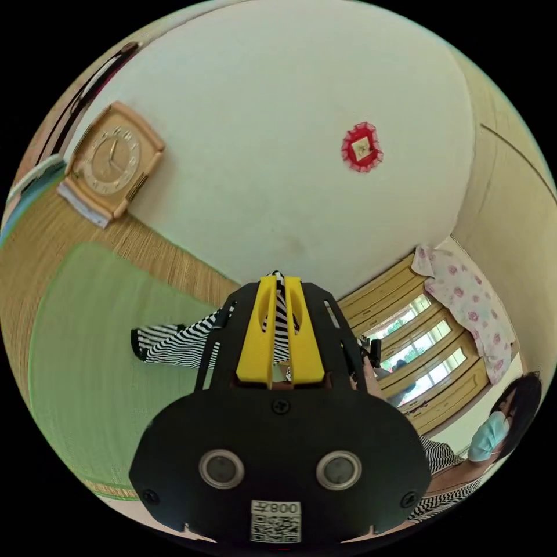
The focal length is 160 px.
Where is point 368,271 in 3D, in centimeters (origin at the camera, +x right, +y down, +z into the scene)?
(110.6, -15.1, 186.9)

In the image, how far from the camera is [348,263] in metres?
1.618

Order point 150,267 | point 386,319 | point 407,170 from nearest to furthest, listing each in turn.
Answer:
point 150,267 → point 407,170 → point 386,319

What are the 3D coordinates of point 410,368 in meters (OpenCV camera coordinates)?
(1.513, 0.988, 1.371)

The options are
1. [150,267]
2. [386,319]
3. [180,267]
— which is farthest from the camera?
[386,319]

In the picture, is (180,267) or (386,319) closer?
(180,267)

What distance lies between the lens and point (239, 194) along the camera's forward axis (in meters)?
0.811

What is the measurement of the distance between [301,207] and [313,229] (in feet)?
0.729

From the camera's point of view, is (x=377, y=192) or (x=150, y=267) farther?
(x=377, y=192)

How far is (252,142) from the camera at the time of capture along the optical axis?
0.603 metres

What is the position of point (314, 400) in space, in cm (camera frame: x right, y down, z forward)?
(1.2, 4.2, 4.9)

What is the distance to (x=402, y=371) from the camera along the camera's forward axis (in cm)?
141.3

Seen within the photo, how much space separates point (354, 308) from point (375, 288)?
1.266 feet

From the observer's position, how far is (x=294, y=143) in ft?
2.159

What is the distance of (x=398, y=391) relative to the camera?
133.2cm

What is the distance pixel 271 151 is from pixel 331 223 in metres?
0.682

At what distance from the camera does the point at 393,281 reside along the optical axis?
183.4 centimetres

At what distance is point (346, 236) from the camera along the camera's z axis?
1297 millimetres

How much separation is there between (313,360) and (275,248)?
3.870 feet

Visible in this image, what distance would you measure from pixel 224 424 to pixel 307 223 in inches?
46.73

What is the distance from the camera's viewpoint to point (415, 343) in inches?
57.53

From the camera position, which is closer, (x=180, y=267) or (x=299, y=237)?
(x=180, y=267)

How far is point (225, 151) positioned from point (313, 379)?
90.8cm
